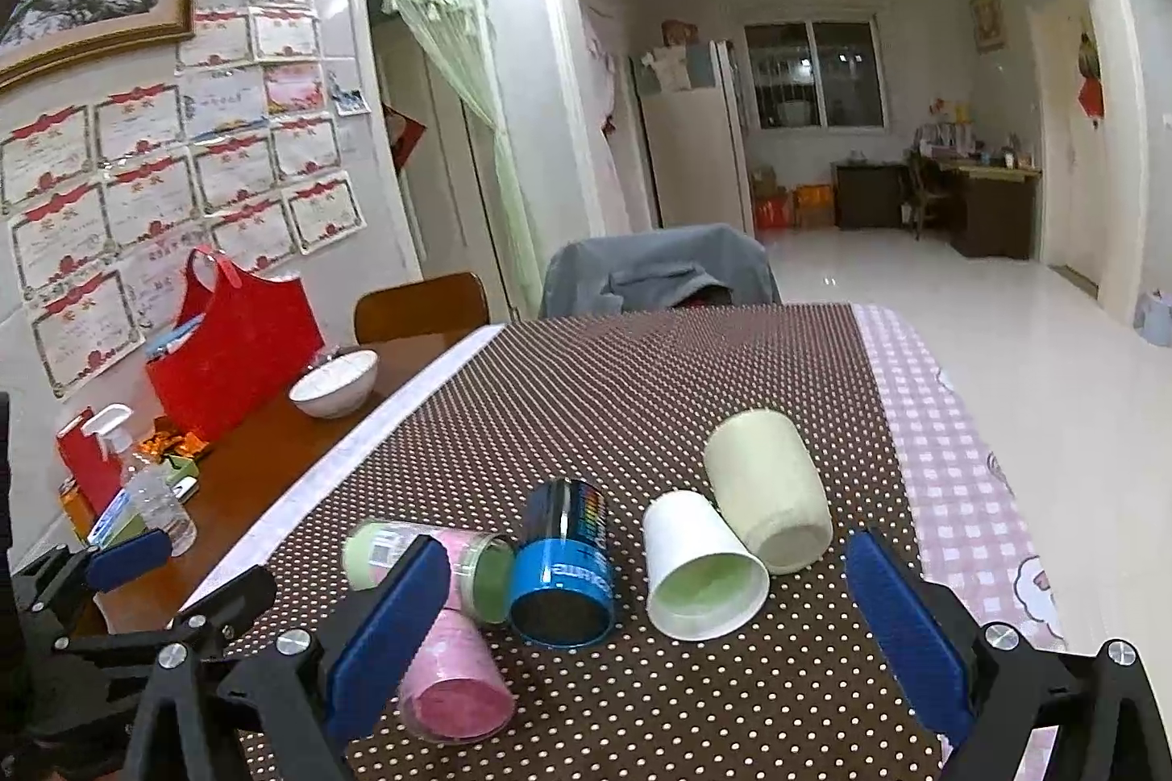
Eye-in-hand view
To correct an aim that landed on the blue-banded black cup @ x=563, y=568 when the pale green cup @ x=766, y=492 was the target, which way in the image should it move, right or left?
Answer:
Right
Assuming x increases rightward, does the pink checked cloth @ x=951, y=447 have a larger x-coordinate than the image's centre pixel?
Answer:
Yes
